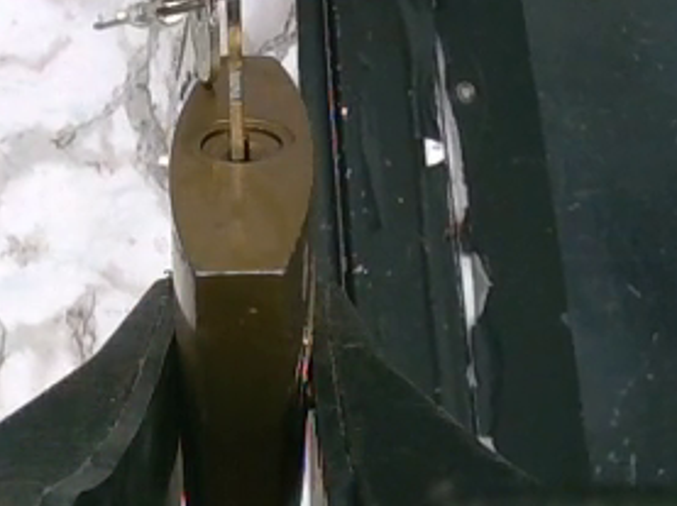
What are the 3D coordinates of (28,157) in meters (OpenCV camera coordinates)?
(-0.153, -0.047, 0.462)

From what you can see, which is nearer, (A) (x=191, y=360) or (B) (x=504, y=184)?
(A) (x=191, y=360)

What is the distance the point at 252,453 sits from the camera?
11.8cm

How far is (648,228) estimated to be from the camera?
22.35 inches

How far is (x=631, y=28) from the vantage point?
23.76 inches

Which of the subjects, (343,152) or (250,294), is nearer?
(250,294)

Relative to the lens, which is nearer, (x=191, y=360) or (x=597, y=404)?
(x=191, y=360)

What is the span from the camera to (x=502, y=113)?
21.85 inches

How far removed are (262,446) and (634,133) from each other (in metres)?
0.51

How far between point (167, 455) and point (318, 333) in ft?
0.09

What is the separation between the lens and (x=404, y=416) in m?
0.09

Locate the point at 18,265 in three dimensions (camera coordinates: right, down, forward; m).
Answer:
(-0.152, 0.006, 0.448)

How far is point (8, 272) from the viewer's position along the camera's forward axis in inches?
17.56

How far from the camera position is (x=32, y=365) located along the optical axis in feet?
1.44

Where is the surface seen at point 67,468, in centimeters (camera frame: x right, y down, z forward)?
(-2.3, 1.8, 8.2)

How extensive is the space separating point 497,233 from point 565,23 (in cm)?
15.0

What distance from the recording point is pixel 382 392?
3.97 inches

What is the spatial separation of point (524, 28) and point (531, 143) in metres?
0.07

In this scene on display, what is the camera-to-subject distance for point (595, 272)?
549 mm

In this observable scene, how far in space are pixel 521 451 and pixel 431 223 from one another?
5.01 inches

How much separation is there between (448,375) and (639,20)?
27.0cm
